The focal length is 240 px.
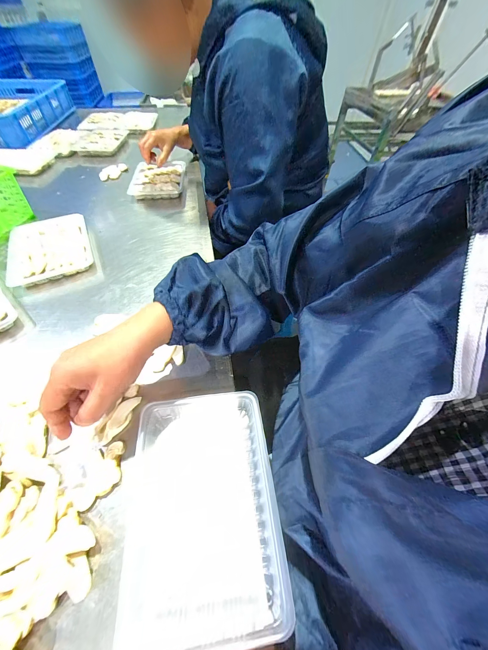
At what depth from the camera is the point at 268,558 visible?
233 mm

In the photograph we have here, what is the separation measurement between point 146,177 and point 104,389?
65.4 centimetres

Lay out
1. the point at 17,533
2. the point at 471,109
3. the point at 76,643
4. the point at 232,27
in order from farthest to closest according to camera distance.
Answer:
the point at 232,27
the point at 17,533
the point at 76,643
the point at 471,109

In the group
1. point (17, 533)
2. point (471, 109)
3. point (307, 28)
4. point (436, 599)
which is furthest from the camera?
point (307, 28)

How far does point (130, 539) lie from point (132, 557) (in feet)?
0.048

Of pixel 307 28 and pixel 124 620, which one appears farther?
pixel 307 28

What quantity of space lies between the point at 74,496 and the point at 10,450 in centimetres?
9.1

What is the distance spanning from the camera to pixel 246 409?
0.314 metres

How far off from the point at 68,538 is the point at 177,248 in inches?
19.22

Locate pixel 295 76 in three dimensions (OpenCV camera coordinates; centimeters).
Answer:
(9.4, -45.5, 43.4)

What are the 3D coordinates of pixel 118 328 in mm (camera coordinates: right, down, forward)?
(-130, 4, 245)

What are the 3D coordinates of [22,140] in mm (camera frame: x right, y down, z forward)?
(-762, -634, 814)

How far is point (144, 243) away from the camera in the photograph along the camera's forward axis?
531 millimetres

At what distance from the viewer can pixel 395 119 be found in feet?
4.003

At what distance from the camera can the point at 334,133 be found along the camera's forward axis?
6.111ft

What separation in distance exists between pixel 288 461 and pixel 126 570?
190 millimetres

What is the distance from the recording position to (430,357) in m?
0.152

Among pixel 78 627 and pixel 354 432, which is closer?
pixel 354 432

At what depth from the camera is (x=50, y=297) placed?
436 mm

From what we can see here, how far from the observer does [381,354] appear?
17.7 centimetres

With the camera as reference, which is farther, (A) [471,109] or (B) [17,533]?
(B) [17,533]

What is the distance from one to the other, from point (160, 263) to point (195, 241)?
4.02 inches

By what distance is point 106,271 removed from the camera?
0.477m
